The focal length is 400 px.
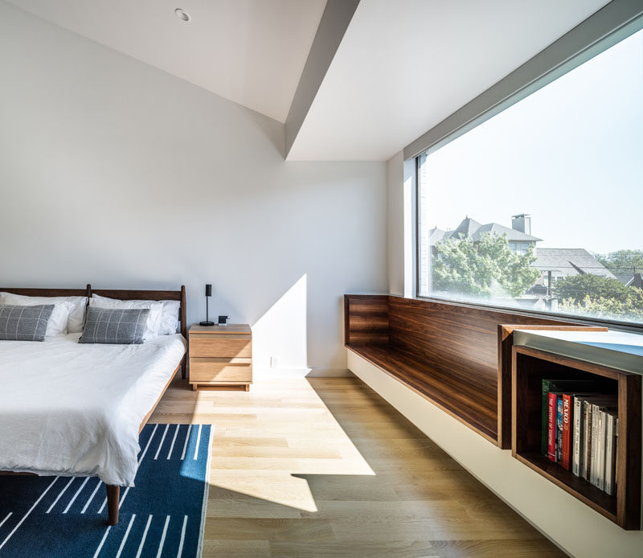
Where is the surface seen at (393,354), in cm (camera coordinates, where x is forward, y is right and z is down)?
(362, 65, 68)

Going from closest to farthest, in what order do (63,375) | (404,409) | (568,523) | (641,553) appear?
(641,553)
(568,523)
(63,375)
(404,409)

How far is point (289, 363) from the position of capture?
4.25m

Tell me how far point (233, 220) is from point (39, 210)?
6.21ft

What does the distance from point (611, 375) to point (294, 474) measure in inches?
64.0

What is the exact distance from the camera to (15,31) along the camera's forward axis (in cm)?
389

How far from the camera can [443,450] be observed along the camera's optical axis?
98.8 inches

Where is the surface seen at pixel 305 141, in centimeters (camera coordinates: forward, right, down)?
(363, -14, -125)

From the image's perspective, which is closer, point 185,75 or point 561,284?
point 561,284

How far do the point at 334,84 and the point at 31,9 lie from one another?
3389 millimetres

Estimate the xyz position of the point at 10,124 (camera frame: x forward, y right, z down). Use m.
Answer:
(3.94, -3.06, -1.52)

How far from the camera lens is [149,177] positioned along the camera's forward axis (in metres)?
4.08

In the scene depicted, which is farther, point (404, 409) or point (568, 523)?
point (404, 409)

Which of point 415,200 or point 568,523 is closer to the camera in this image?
point 568,523

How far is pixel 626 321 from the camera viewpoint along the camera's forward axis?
1690mm

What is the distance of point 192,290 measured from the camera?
13.5 feet

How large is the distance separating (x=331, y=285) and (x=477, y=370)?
80.3 inches

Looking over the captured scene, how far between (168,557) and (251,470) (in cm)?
72

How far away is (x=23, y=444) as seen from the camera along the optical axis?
5.80ft

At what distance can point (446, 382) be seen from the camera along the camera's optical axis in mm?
2660

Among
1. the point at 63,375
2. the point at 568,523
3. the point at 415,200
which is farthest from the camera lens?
the point at 415,200

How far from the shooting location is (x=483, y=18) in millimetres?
1820

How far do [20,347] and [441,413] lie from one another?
3066 mm
